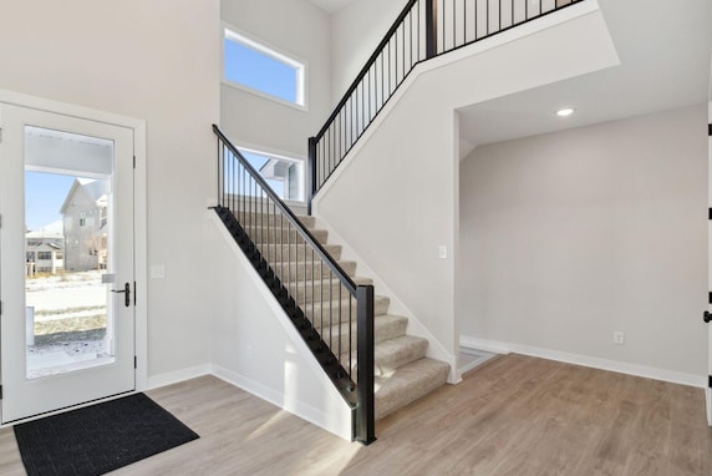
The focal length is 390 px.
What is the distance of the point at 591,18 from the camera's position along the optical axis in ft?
9.66

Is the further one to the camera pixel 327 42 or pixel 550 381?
pixel 327 42

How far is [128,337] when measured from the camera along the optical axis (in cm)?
349

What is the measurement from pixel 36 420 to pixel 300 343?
2086 millimetres

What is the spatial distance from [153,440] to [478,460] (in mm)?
2192

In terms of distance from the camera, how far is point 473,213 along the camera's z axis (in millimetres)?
5198

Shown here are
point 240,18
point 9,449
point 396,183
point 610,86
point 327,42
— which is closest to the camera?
point 9,449

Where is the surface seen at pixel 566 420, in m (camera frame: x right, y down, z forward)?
(1.63, 1.41, 2.96)

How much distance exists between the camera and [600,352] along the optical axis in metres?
4.16

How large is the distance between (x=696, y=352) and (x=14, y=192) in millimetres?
6008

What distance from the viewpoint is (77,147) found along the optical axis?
3.28 meters

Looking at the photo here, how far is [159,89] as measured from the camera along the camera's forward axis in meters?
3.76

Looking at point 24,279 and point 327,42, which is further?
point 327,42

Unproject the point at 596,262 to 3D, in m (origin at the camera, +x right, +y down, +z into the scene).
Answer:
(2.62, 0.27, 4.20)

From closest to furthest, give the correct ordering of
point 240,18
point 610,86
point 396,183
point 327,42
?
point 610,86, point 396,183, point 240,18, point 327,42

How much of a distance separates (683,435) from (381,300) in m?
2.62

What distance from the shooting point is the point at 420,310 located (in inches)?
158

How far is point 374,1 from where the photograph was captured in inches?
258

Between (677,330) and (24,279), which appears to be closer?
(24,279)

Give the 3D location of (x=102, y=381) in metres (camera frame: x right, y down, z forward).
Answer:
(-2.19, 1.24, 3.33)

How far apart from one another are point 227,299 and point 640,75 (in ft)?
13.2

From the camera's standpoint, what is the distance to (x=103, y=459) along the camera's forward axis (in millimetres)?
2432

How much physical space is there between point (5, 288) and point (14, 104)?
1379mm
